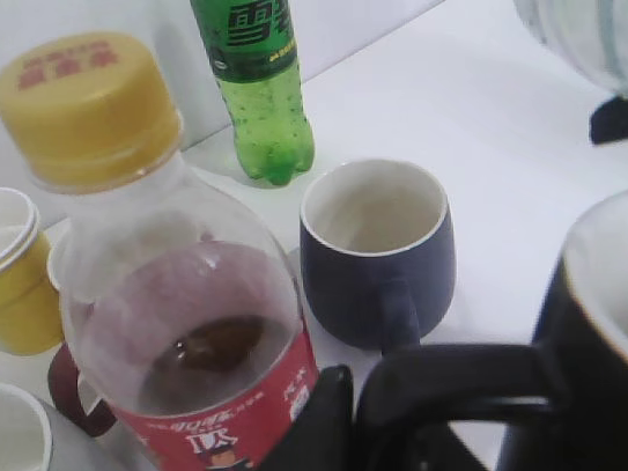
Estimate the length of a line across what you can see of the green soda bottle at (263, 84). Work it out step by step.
Physical size ≈ 5.6 cm
Opposite edges: (222, 97), (300, 73)
Size in pixels = √((300 - 222)² + (97 - 73)²) = 82 px
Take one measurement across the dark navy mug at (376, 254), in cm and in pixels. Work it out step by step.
Physical size ≈ 7.9 cm
Opposite edges: (300, 260), (454, 249)
Size in pixels = √((454 - 300)² + (260 - 249)²) = 154 px
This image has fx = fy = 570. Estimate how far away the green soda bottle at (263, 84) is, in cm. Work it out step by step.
Distance from the camera = focal length × physical size / size in pixels = 570 × 5.6 / 82 = 38.9 cm
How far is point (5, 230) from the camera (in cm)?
31.3
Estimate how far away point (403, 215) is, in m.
0.311
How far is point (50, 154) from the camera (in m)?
0.107
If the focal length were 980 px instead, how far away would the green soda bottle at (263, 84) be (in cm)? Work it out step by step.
Distance from the camera = focal length × physical size / size in pixels = 980 × 5.6 / 82 = 66.9 cm
